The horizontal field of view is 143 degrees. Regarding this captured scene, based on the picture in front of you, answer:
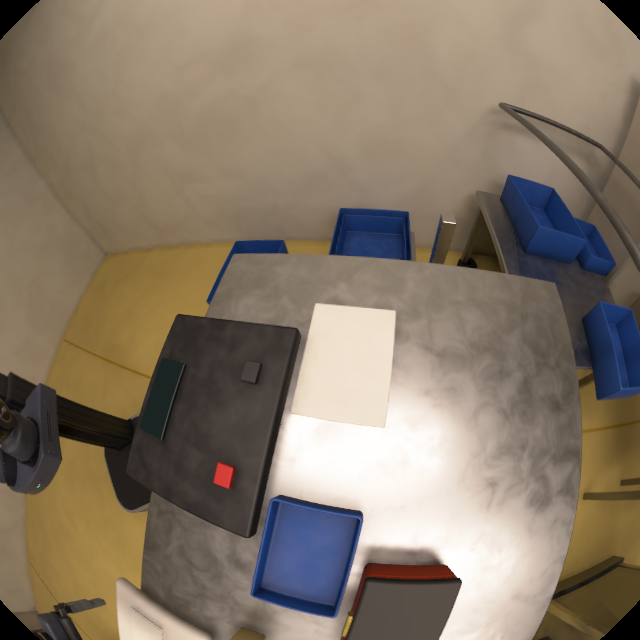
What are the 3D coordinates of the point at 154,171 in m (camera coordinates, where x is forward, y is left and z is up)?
(1.335, 1.172, 1.052)

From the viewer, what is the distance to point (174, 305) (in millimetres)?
1696

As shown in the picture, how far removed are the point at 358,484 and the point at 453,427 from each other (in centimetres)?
17.9

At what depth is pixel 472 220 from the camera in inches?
51.05

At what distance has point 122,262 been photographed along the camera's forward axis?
217.7cm

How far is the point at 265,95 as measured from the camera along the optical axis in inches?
34.92

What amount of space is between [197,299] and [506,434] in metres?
1.837

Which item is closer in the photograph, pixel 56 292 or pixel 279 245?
pixel 279 245

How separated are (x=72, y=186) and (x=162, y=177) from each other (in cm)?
130.0

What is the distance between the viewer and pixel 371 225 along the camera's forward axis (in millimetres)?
1350

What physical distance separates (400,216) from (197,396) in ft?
4.224

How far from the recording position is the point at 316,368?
1.450 feet

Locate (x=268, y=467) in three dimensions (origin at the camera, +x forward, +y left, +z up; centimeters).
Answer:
(35.5, 8.2, -23.4)

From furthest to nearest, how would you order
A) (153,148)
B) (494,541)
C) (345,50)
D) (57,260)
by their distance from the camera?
(57,260) → (153,148) → (345,50) → (494,541)

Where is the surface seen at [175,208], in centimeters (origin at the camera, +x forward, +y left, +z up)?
(165.6, 113.2, 87.3)

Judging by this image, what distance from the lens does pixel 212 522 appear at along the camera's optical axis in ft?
0.981

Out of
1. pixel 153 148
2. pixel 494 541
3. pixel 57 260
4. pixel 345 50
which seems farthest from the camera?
pixel 57 260

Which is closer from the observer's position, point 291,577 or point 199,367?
point 291,577

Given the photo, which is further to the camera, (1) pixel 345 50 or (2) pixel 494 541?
(1) pixel 345 50

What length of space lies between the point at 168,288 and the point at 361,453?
1.980 meters

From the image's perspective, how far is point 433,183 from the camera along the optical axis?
1169mm

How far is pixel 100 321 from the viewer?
179.6 cm

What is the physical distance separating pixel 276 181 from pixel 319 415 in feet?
4.628
